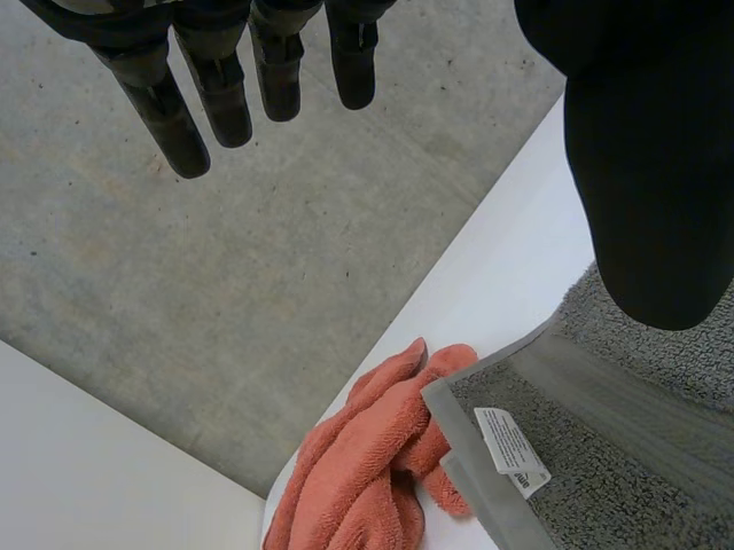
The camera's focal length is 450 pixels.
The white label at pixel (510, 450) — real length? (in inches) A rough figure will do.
Approximately 2 inches.
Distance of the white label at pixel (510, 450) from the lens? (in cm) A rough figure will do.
It's 24 centimeters away.
